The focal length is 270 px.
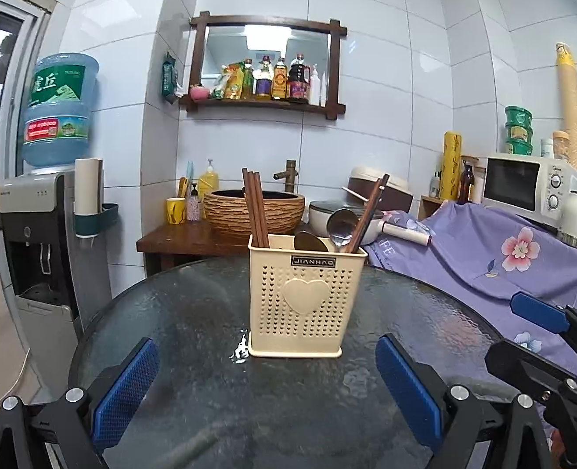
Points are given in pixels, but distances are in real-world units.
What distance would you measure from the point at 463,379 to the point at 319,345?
234 millimetres

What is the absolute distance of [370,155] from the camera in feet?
4.23

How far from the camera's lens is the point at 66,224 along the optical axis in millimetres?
590

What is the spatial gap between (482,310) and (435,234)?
1.126ft

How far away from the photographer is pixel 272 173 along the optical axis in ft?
4.14

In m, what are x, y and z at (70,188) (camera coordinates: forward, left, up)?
(0.589, 0.625, 0.152)

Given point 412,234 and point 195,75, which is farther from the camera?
point 195,75

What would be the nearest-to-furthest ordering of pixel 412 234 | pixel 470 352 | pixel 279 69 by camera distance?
pixel 470 352 → pixel 412 234 → pixel 279 69

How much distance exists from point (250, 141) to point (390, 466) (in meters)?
1.27

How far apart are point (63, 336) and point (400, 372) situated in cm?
99.1

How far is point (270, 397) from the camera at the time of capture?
26.9 cm

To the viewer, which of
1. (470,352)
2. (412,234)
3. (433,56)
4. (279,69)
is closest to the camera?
(470,352)

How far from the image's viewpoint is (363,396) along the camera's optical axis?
0.909 ft

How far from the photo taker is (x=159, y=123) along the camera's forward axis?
3.019ft

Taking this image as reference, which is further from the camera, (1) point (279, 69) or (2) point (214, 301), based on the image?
(1) point (279, 69)

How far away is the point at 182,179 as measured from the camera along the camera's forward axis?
115.8cm

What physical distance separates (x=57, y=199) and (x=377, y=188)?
782 millimetres

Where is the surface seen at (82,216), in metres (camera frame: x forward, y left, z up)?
(0.613, 0.589, 0.068)

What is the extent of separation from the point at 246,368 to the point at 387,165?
49.75 inches

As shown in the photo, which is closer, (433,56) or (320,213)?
(320,213)

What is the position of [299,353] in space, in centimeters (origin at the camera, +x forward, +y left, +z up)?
(34.8, -1.7, -16.3)

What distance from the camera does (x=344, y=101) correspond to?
121.3 centimetres

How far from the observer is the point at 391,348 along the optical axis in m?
0.10
